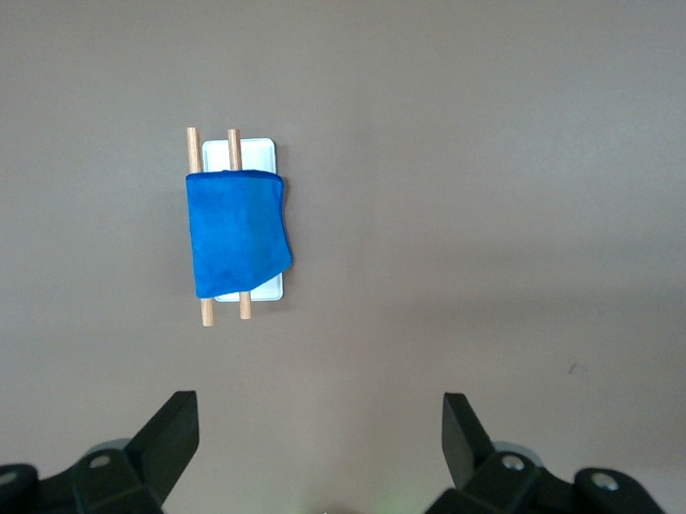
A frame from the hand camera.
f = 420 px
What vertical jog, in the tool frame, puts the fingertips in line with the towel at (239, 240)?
Up 57 millimetres.

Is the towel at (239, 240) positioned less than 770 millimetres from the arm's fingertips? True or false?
True.

